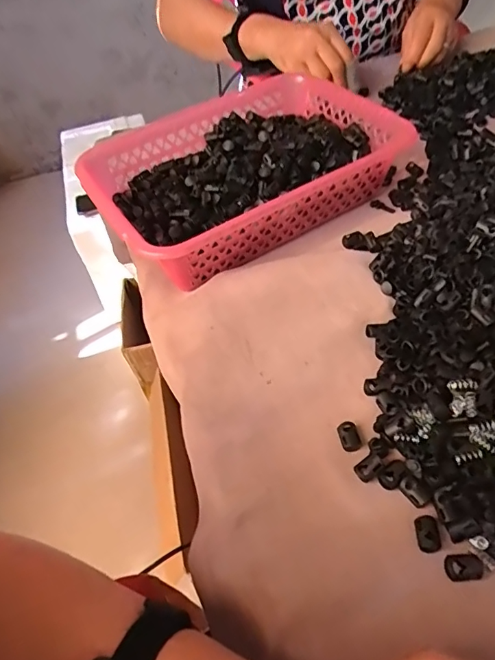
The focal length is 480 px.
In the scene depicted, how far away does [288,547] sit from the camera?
29.6cm

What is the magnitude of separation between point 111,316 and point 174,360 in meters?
0.76

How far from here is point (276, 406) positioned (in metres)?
0.37

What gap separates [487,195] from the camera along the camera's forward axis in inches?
17.81

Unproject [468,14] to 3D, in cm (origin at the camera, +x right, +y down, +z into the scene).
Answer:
(77.1, -109.9, 166.0)

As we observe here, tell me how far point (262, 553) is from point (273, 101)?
0.51 metres

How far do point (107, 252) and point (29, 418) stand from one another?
1.457 ft

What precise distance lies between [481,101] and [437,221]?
0.953ft

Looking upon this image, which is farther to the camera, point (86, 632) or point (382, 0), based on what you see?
point (382, 0)

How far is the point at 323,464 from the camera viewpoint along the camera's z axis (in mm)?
337

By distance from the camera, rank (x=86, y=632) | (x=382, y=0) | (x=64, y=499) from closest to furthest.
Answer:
(x=86, y=632) → (x=382, y=0) → (x=64, y=499)

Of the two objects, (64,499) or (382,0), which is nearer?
(382,0)

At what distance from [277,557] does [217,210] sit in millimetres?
319

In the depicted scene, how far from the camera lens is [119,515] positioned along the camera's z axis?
91.4 cm

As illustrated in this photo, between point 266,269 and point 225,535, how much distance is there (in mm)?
236

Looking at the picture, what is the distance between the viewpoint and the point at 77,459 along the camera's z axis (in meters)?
1.06

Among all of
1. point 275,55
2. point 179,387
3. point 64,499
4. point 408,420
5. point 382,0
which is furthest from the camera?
point 64,499

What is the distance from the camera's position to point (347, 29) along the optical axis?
2.686 feet

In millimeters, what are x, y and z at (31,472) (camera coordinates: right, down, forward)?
(-482, 317, 1060)

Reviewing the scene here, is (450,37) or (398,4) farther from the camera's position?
(398,4)

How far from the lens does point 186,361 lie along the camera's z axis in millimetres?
400

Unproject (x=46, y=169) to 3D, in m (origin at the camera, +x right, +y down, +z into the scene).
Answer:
(-0.587, -0.471, 1.393)

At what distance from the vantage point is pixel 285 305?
0.42 m
